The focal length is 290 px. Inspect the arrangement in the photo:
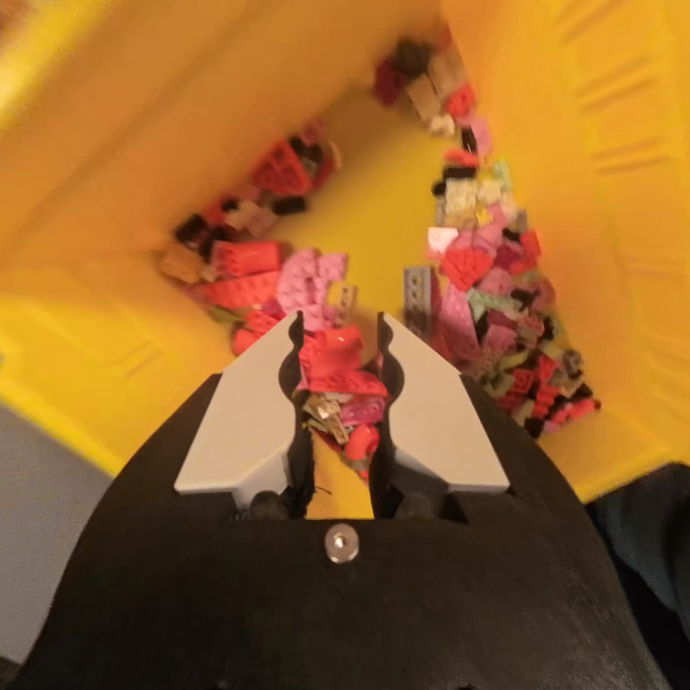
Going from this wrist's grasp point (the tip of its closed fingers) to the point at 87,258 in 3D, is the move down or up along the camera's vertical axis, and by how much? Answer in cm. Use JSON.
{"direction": "up", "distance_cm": 1.9}

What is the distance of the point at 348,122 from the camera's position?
0.145 metres

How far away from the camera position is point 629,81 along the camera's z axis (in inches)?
3.58

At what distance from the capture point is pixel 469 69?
0.441 ft

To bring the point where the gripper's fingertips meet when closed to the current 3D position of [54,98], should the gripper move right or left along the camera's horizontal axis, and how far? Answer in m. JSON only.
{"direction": "left", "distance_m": 0.060}

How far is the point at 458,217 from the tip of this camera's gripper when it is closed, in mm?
85

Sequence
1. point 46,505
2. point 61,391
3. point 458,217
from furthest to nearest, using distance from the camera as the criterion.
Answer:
point 46,505 > point 458,217 > point 61,391

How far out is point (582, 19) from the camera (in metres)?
0.091

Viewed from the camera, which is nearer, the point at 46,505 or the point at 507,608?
the point at 507,608

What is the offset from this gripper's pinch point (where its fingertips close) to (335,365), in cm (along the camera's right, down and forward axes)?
(-0.6, 2.8, 3.2)

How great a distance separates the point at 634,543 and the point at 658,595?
0.185ft

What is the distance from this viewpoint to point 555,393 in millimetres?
209

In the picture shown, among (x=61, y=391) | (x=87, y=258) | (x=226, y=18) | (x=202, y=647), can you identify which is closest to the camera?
(x=202, y=647)

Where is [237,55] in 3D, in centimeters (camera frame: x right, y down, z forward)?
(-2.9, -7.9, 7.9)

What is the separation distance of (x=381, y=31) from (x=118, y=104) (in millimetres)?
105

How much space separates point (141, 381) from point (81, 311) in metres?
0.034

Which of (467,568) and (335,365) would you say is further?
(335,365)

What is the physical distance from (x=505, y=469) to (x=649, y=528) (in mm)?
436

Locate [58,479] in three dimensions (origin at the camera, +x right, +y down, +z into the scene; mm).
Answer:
(-213, 100, 214)

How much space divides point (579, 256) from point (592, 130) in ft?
0.202

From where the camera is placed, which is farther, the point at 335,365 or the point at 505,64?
the point at 335,365

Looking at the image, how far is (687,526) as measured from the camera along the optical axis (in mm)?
286

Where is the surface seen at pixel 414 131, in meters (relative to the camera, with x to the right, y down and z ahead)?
(0.035, -0.109, 0.148)

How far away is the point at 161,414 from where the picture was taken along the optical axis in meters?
0.116

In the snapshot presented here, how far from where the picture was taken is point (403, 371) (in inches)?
3.80

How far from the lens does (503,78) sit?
124mm

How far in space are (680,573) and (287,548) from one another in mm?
457
